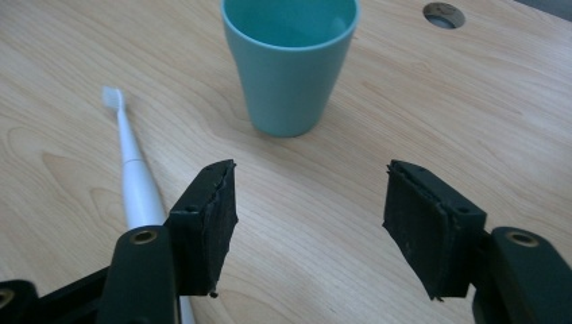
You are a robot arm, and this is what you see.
Would you say the point at <491, 142> sits under 100 millimeters away from the camera? Reply YES or NO.
Answer:
NO.
Would you say the point at <263, 149> sits under 600 millimeters away from the camera? Reply YES or NO.
Answer:
YES.
Would you say the point at <211, 300> sits under 500 millimeters away from the camera? Reply YES or NO.
Answer:
YES.
Would you say the point at <62, 31> sits under 500 millimeters away from the camera? Reply YES or NO.
Answer:
YES.
Would you say the point at <378, 95> sits under 500 millimeters away from the camera? Reply YES or NO.
Answer:
YES.
Would you say the point at <424, 269> sits under 100 millimeters away from the camera? Reply YES or NO.
Answer:
YES.
Find the distance between the point at <393, 212> and the camera.
Answer:
97 millimeters.
